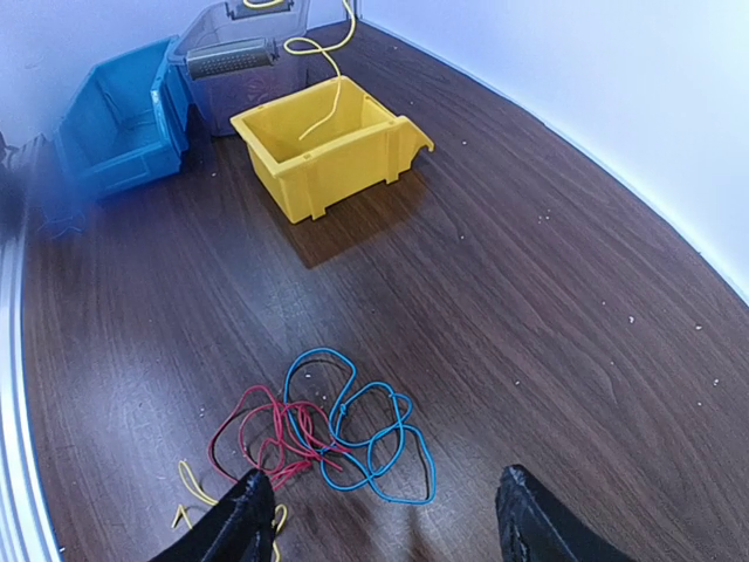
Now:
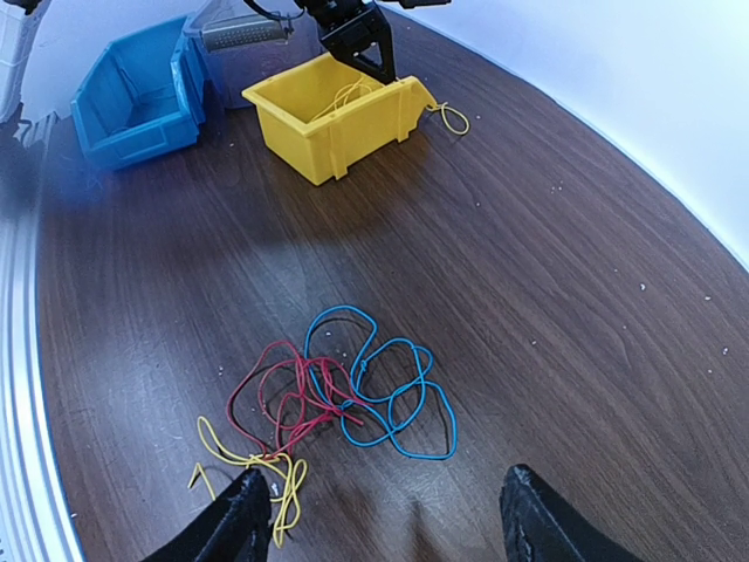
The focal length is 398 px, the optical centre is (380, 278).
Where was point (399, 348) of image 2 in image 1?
[379, 391]
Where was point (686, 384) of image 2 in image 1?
[674, 419]
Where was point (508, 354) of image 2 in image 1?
[490, 395]
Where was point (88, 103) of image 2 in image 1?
[70, 131]
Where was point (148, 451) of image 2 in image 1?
[132, 490]
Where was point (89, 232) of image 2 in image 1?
[73, 264]
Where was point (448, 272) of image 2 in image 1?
[430, 310]
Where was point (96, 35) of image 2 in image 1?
[82, 57]
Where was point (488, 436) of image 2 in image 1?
[469, 479]
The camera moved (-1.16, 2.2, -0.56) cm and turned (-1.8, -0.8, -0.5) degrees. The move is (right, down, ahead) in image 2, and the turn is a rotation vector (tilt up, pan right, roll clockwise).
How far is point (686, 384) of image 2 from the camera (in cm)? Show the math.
Same point in image 1: (674, 419)
Lens distortion: too large to triangulate
Depth by eye ~ 26.6 cm
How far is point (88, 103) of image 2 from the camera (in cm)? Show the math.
Same point in image 1: (70, 131)
Lens distortion: too large to triangulate
Depth by eye ~ 37.1 cm
